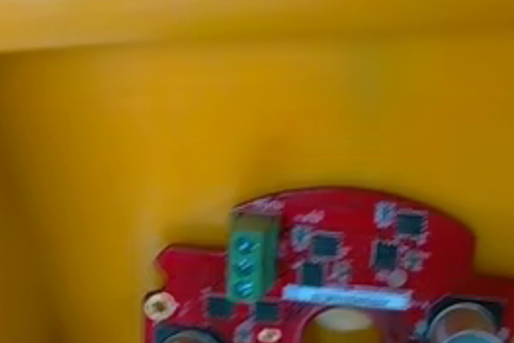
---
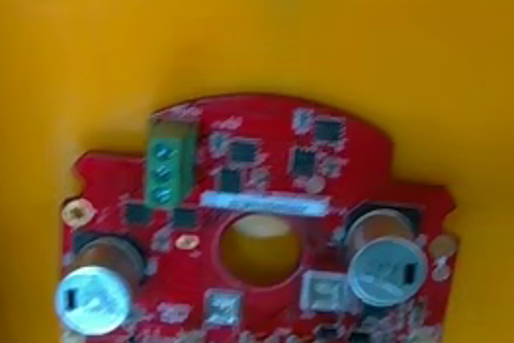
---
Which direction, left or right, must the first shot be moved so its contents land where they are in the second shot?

Left.

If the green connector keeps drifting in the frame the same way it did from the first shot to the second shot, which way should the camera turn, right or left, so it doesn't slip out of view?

Left.

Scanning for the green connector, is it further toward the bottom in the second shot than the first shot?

No.

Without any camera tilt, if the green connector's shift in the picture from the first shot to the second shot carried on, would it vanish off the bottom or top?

Top.

